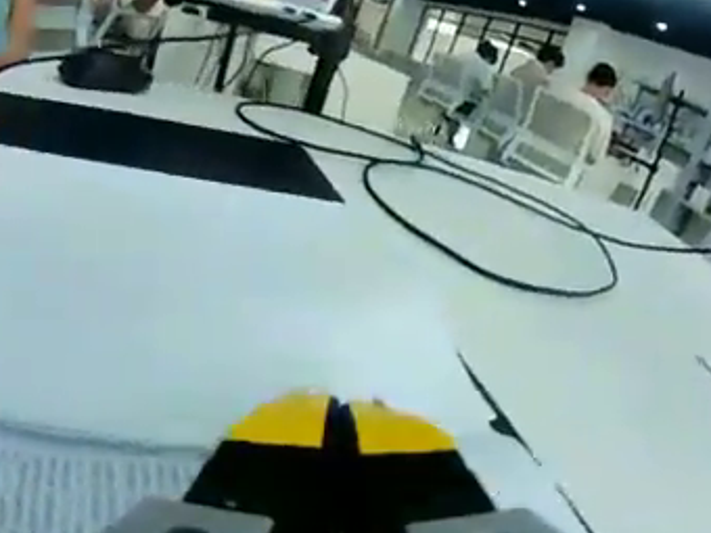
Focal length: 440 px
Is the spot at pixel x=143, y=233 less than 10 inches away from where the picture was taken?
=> yes
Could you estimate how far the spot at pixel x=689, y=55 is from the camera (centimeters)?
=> 383.0 centimeters
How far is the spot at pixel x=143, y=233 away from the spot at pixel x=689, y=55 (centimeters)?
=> 614.4 centimeters
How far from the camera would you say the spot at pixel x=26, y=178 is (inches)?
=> 7.0 inches
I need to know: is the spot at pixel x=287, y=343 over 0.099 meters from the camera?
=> yes
